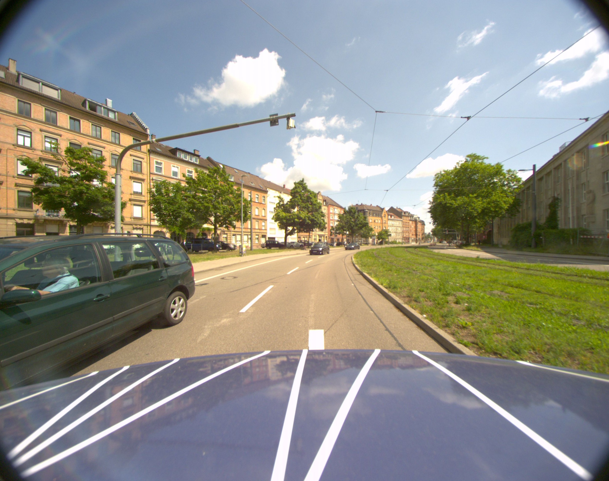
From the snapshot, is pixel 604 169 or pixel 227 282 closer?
pixel 227 282

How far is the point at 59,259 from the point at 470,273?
42.2 feet

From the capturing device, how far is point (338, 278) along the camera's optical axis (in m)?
9.81

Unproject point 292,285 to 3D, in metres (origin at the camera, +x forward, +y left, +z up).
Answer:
(8.37, 0.52, -1.65)

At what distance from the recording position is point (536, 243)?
72.4 feet

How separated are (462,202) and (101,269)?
44.0m

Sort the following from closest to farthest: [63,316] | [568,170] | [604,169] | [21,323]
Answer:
[21,323]
[63,316]
[604,169]
[568,170]

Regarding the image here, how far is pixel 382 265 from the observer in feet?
41.5

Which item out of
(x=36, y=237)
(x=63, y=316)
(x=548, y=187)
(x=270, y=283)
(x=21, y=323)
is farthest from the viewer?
(x=548, y=187)

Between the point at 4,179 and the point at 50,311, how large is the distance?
120 feet

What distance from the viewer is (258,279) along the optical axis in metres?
10.1

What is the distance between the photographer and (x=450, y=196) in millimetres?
37535

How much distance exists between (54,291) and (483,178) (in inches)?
1898

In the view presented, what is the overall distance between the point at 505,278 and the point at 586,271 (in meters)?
6.36

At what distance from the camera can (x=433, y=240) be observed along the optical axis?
6500cm

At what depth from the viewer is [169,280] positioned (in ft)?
13.2

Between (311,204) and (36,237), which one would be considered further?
(311,204)

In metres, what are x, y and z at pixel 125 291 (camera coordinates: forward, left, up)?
(3.11, 2.63, -0.70)

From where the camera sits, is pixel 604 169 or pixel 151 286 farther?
pixel 604 169

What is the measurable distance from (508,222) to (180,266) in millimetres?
73915

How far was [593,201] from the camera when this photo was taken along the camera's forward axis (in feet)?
69.9

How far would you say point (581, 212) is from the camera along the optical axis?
23942mm

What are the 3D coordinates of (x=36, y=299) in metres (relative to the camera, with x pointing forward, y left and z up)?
(2.64, 3.33, -0.70)
